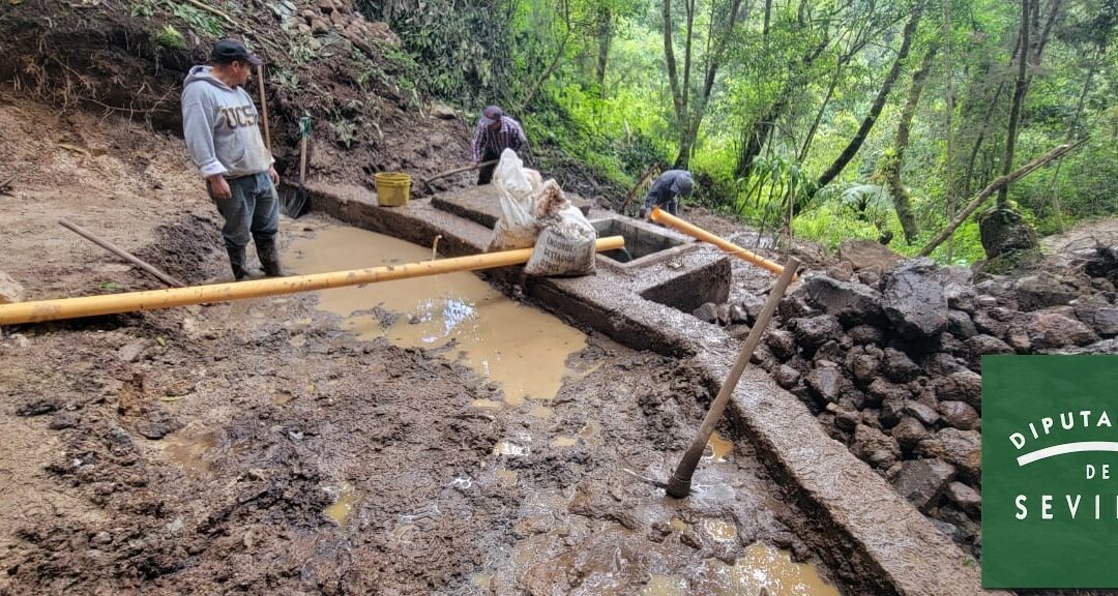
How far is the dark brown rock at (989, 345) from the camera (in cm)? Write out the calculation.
Edge pixels: (962, 343), (1015, 352)
Real size ≈ 29.0 cm
Apparent size = √((1015 - 962)² + (352 - 343)²) = 54 px
Focal length ≈ 520 px
Depth = focal length × real size / apparent size = 520 × 29.0 / 54 = 279.3 cm
